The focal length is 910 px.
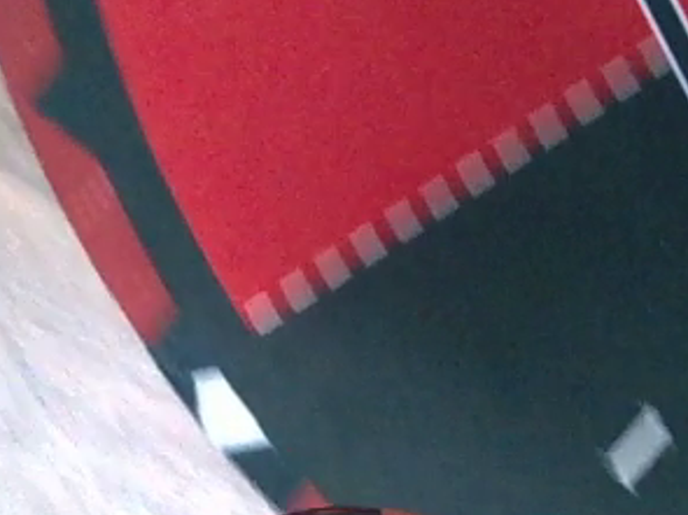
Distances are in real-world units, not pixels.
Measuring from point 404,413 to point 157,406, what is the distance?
46 millimetres

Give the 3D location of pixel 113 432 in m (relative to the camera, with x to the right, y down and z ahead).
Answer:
(-0.043, 0.033, 0.170)

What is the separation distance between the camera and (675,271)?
0.165 m

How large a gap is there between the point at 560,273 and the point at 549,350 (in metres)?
0.014

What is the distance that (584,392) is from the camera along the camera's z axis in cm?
16.8

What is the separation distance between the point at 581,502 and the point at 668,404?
2.4cm

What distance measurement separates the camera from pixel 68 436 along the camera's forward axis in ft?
0.559

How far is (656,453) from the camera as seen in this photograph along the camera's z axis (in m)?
0.169

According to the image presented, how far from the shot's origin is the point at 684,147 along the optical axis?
0.534 feet

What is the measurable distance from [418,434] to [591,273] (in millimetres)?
43

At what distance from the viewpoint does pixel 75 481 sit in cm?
17.1

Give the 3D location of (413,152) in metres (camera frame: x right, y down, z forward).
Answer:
(0.012, -0.019, 0.162)

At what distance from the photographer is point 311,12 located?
0.159m

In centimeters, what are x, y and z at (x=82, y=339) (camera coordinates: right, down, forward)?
(-4.8, 1.5, 16.8)

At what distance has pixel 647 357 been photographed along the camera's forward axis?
0.167 meters

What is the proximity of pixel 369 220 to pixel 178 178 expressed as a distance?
35 mm

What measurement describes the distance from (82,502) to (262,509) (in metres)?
0.034

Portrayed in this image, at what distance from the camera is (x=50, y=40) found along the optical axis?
160 mm
